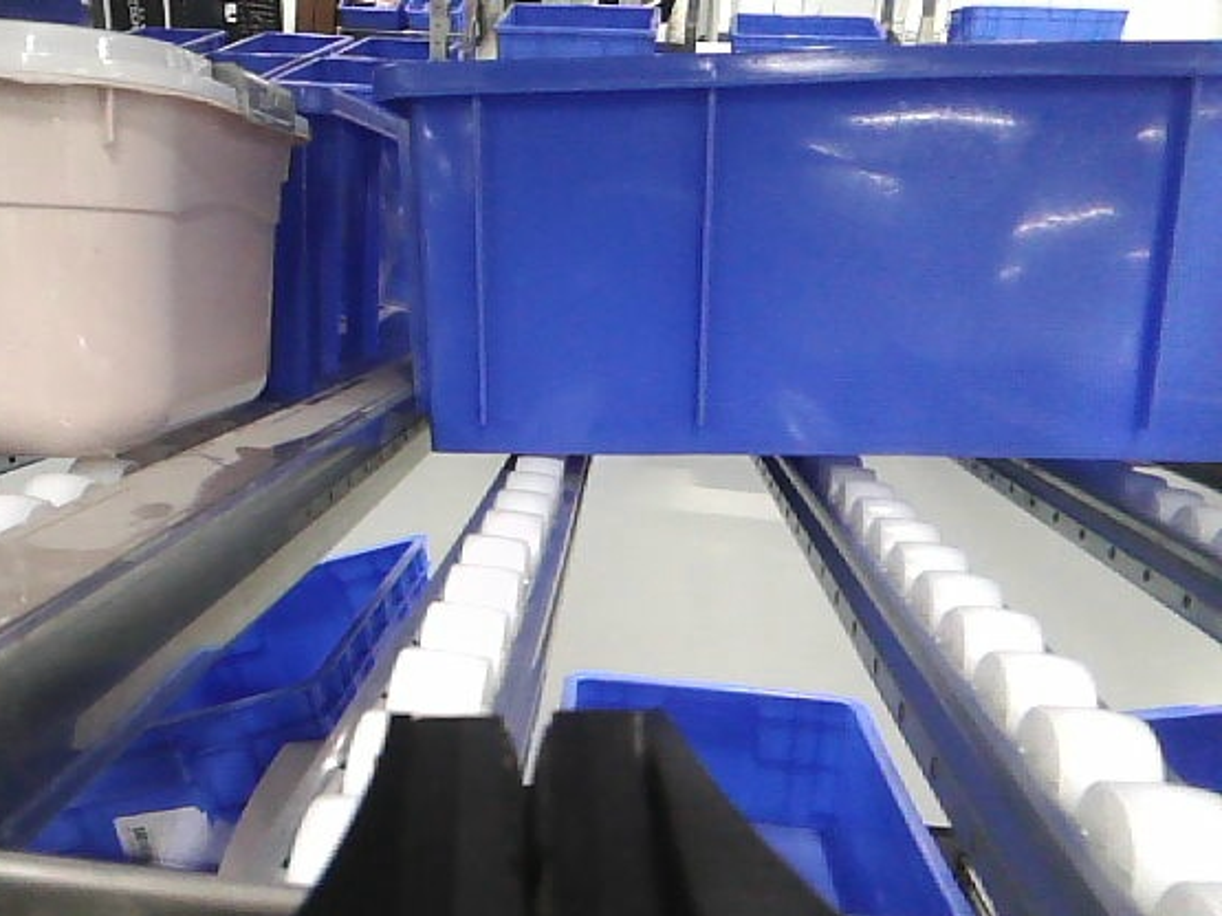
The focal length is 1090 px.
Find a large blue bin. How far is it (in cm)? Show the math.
Position in the image: (925, 252)
Edge pixels: (799, 53), (799, 452)
Size in pixels = 452 − 53 = 399 px
Real size ≈ 16.5 cm
Distance from the camera = focal length × real size ÷ size in pixels = 1090 × 16.5 ÷ 399 = 45.1 cm
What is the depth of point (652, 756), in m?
0.10
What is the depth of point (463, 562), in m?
0.36
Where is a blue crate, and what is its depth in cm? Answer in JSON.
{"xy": [798, 760], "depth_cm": 103.1}
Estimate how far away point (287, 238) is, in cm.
55.8
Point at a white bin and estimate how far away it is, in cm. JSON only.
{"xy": [45, 199], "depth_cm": 38.4}
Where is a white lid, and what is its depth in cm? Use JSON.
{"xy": [5, 49], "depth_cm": 35.8}
